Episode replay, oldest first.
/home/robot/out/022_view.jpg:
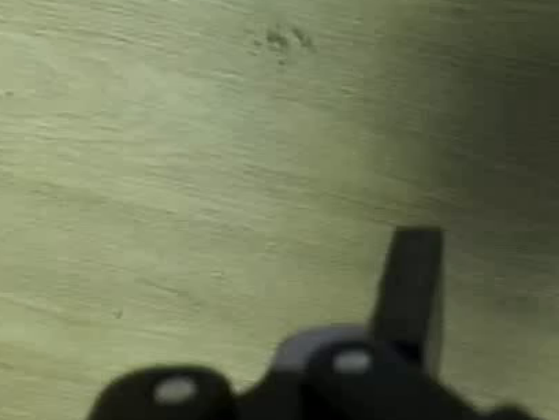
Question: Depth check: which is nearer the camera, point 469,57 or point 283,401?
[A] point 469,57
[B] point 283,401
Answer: B

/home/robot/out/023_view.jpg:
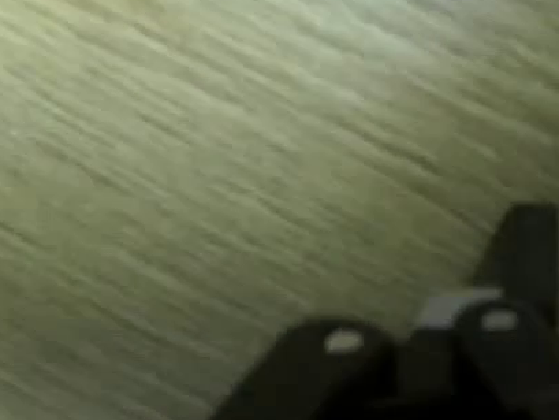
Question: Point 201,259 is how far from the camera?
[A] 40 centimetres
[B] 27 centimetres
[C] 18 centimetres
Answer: C

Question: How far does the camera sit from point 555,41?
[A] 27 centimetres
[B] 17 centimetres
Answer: B

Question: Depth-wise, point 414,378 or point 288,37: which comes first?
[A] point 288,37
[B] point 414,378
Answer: B

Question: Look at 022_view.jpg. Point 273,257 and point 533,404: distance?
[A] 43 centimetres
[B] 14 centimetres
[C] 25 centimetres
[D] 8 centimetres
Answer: B

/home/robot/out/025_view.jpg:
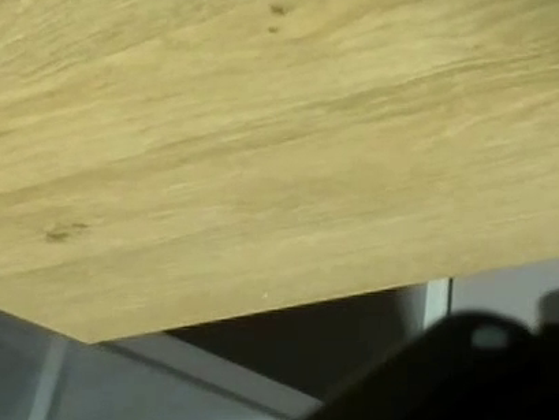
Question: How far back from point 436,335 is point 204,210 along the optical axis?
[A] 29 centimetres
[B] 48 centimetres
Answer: A

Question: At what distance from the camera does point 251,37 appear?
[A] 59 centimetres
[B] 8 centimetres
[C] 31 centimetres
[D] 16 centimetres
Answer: C

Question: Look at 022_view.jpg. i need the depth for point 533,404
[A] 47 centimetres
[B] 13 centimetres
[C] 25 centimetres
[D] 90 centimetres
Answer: A

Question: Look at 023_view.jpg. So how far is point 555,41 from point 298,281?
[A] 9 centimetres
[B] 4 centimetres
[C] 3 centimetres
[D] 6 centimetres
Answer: D

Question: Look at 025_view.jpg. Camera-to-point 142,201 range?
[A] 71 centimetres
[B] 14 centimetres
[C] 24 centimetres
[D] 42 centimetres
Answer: D

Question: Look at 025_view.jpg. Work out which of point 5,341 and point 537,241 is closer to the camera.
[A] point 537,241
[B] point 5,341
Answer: A

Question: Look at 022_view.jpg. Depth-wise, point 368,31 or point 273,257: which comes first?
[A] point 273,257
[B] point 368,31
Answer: B

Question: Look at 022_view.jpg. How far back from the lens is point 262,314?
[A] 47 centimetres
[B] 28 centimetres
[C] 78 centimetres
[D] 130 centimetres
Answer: A

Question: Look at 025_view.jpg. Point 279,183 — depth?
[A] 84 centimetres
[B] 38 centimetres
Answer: B

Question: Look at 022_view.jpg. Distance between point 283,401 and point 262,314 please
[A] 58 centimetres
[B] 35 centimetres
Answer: B

